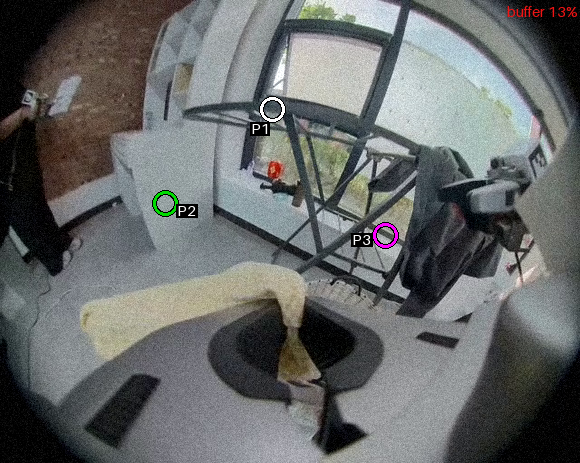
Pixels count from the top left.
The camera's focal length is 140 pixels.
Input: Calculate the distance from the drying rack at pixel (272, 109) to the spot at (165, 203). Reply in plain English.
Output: The distance of the drying rack at pixel (272, 109) from the spot at (165, 203) is about 914 mm.
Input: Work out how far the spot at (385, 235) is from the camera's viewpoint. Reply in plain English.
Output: Along the camera's viewing axis, the spot at (385, 235) is 1033 mm out.
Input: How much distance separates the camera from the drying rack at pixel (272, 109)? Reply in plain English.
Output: The drying rack at pixel (272, 109) sits 219 mm from the camera.
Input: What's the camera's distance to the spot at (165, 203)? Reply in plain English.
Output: Measured from the camera, the spot at (165, 203) is 702 mm away.
